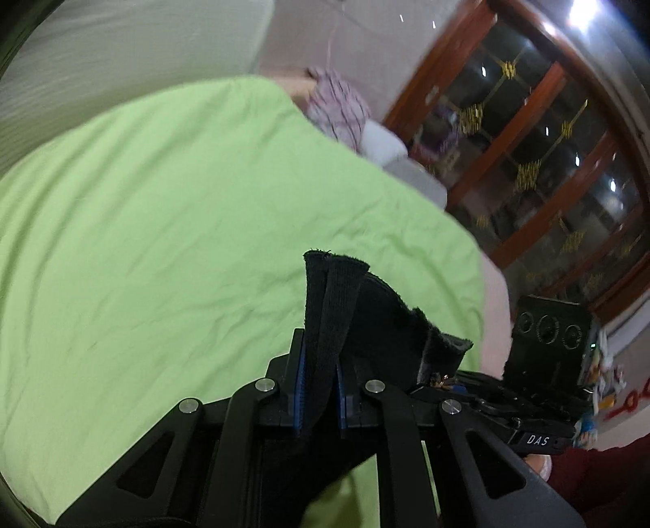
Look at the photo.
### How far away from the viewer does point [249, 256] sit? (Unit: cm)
22.5

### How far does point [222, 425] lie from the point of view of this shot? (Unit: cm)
6.1

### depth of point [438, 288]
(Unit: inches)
12.4

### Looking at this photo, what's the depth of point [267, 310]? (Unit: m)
0.208

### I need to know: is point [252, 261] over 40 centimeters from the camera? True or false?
False.

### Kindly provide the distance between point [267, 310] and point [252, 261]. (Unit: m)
0.048

